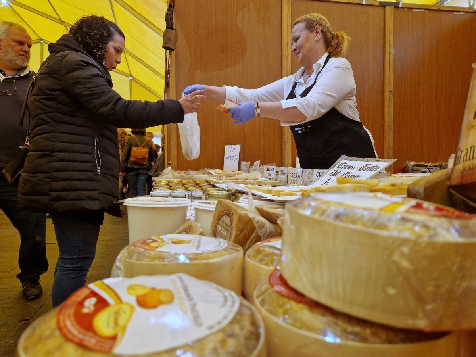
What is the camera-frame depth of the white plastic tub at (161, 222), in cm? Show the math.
Opposite edges: (123, 204), (191, 204)
Real size across the view ≈ 22.9 cm
Size in the image = 191 − 123 = 68 px
Focal length ≈ 310 px
Depth = focal length × real size ÷ size in the image = 310 × 22.9 ÷ 68 = 104.4 cm
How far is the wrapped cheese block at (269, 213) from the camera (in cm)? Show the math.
Opposite edges: (255, 208), (284, 209)
Real size across the view ≈ 8.1 cm
Size in the image = √((284 − 255)² + (209 − 208)²) = 29 px
Depth = focal length × real size ÷ size in the image = 310 × 8.1 ÷ 29 = 86.6 cm
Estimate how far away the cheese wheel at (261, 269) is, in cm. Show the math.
Opposite edges: (256, 243), (251, 301)
Real size across the view ≈ 11.4 cm
Size in the image = √((256 − 251)² + (301 − 243)²) = 58 px
Depth = focal length × real size ÷ size in the image = 310 × 11.4 ÷ 58 = 60.9 cm
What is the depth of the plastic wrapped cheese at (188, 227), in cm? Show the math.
Opposite edges: (174, 233), (205, 235)
Real size across the view ≈ 8.9 cm
Size in the image = √((205 − 174)² + (235 − 233)²) = 31 px
Depth = focal length × real size ÷ size in the image = 310 × 8.9 ÷ 31 = 89.0 cm
